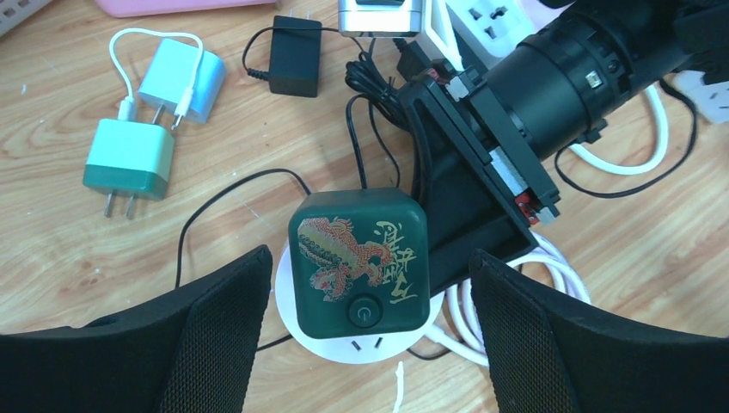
Question: Find the displacement vector from the gripper fingertips to the green plug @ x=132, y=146, in mm, with components along the camera axes, x right, y down, z forward.
Answer: (-147, -58, 79)

Question: Output the position of the black adapter minus the position of the fingertips, along camera axes x right, y down, z forward, in mm.
Answer: (-53, -137, 112)

